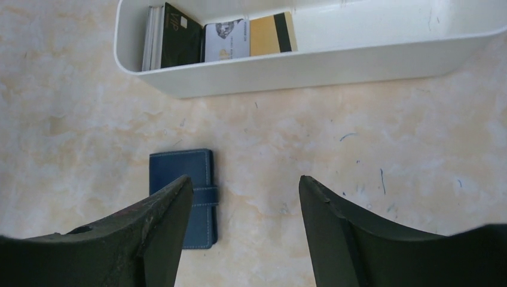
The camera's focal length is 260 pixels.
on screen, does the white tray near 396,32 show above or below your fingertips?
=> above
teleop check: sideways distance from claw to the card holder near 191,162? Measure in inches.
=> 2.5 left
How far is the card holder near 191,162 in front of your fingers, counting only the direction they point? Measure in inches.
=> 3.3
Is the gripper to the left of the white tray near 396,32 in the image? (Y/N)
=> Y
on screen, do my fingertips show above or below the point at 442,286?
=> above
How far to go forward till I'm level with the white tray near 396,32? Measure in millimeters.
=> 181
